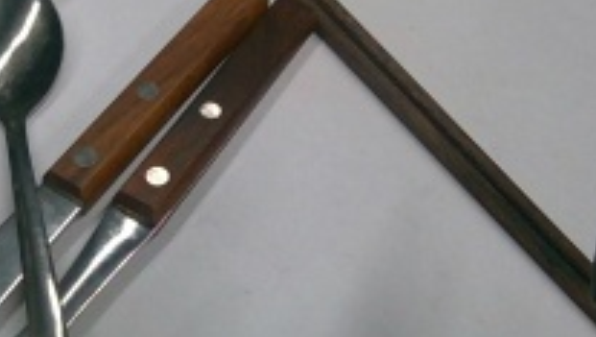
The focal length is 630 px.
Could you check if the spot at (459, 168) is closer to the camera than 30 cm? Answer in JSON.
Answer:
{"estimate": true}
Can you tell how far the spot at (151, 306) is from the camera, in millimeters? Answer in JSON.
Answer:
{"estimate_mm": 140}
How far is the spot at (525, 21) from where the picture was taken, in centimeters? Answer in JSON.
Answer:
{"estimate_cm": 24.1}
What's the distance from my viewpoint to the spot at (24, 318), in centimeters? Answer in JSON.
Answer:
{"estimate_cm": 13.0}
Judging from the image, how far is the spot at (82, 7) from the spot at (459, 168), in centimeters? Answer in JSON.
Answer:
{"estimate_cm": 13.0}
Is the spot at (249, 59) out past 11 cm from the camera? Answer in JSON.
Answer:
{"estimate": true}
